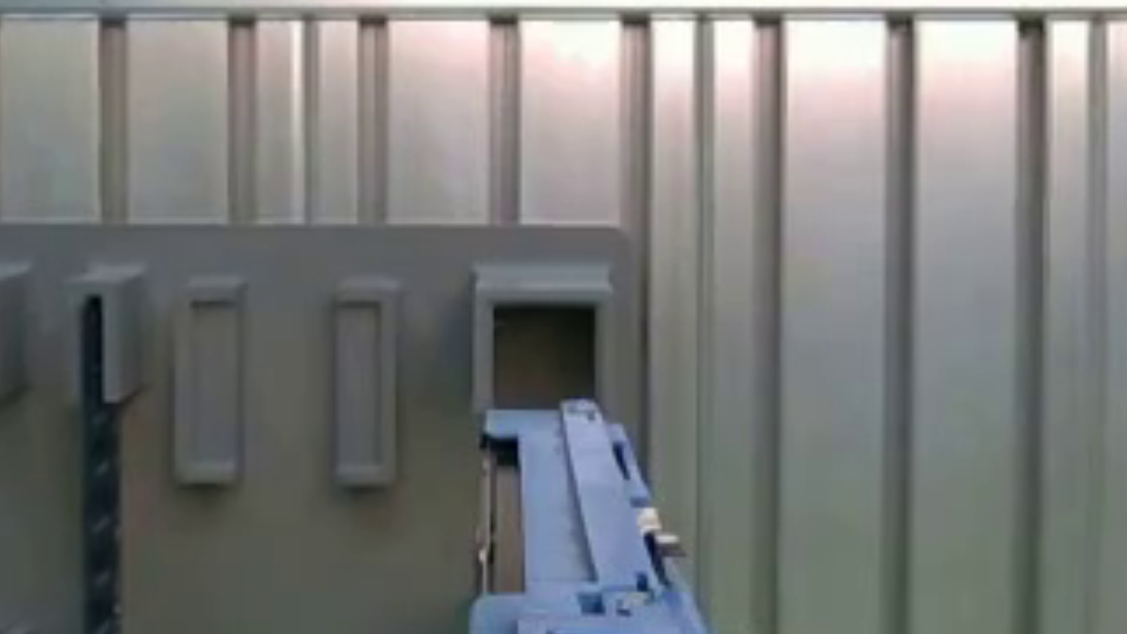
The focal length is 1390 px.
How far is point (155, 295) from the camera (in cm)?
40.8
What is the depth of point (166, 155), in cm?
42.0
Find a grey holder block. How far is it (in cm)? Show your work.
Position in the image: (211, 302)
Edge pixels: (205, 485), (213, 279)
Size in the image = √((213 - 205)² + (485 - 279)²) = 206 px
Physical size ≈ 6.0 cm
Distance from the camera = focal length · physical size / size in the image = 1390 · 6.0 / 206 = 40.5 cm
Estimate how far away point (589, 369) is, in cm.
41.1
